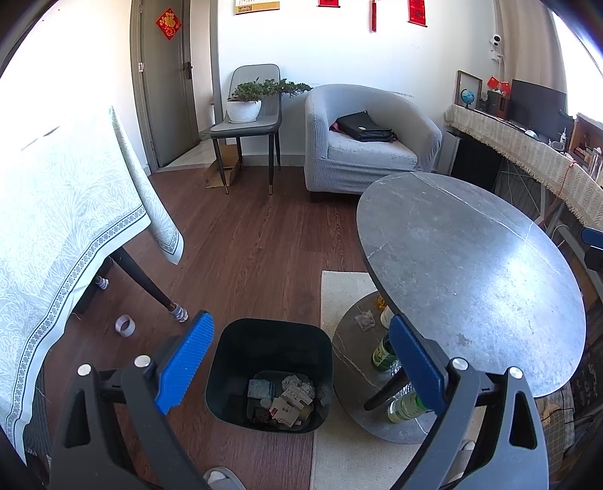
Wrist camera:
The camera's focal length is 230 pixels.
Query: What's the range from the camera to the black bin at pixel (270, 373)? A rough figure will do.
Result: ~0.61 m
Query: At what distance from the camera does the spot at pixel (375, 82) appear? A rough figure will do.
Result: ~1.24 m
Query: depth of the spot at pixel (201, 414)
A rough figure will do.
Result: ~0.50 m
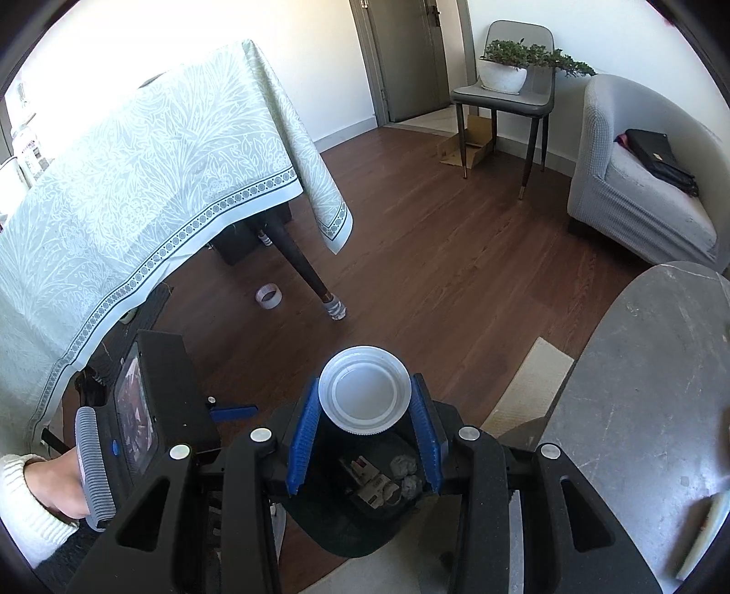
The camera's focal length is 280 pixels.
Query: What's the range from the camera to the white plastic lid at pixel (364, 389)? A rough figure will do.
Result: ~0.12 m
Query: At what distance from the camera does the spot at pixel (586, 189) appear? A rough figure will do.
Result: ~0.62 m
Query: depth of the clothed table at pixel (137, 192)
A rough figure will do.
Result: ~0.27 m
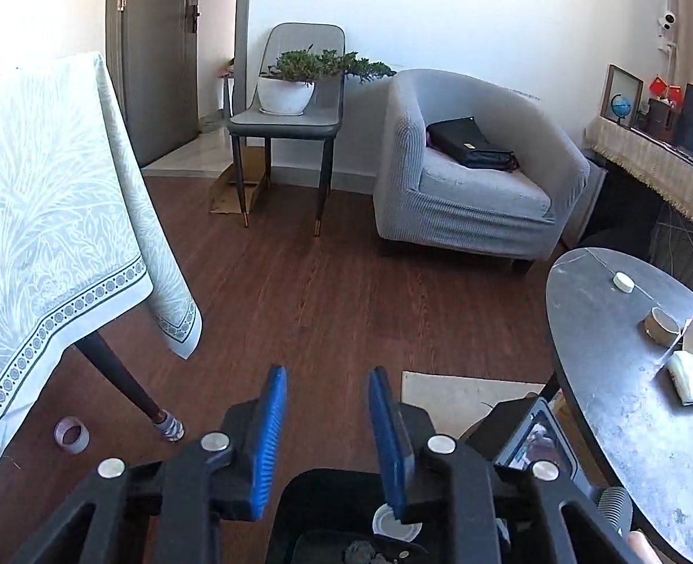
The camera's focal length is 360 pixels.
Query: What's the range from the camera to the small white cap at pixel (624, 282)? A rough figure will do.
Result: ~0.35 m
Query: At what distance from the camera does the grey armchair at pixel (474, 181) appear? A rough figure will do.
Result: ~1.04 m
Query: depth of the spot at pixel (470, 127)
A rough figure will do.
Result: ~1.31 m
